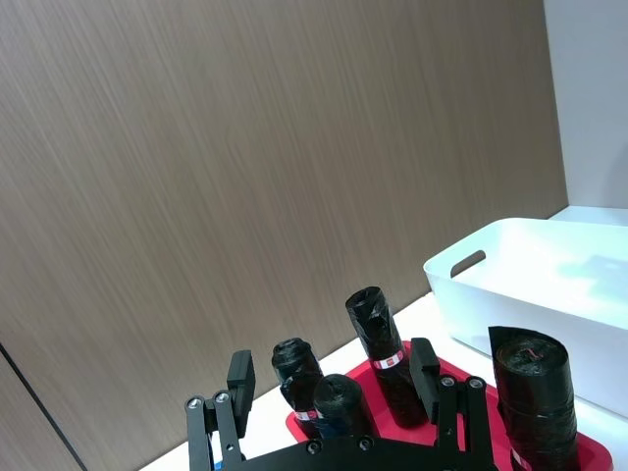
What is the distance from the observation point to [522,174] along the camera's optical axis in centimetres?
76.4

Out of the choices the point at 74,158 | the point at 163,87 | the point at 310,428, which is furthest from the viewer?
the point at 163,87

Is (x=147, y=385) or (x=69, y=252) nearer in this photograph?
(x=69, y=252)

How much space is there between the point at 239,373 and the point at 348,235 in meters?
0.456

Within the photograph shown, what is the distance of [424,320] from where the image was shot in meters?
0.628

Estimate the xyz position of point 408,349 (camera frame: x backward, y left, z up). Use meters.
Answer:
(-0.459, -0.110, -0.141)

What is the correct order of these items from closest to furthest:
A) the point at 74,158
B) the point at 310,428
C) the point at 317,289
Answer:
the point at 310,428
the point at 74,158
the point at 317,289

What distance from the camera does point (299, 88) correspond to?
1.794 ft

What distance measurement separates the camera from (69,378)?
462 mm

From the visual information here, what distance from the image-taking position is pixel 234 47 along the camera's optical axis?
0.501 metres

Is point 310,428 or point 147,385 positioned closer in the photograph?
point 310,428

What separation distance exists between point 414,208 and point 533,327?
0.300 meters

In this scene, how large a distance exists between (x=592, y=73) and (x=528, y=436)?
701mm

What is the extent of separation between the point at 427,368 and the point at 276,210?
0.415m

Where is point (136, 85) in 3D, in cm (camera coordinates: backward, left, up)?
(-45.8, 21.4, 17.3)

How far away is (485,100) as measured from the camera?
0.697 metres

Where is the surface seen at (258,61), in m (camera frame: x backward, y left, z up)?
(-0.517, 0.077, 0.228)

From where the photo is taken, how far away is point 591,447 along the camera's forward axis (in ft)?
0.880

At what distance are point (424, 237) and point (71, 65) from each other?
1.855 ft

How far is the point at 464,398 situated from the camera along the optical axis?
154 mm

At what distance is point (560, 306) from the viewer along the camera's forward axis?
0.549 meters

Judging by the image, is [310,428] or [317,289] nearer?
[310,428]

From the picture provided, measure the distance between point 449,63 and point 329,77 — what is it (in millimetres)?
235
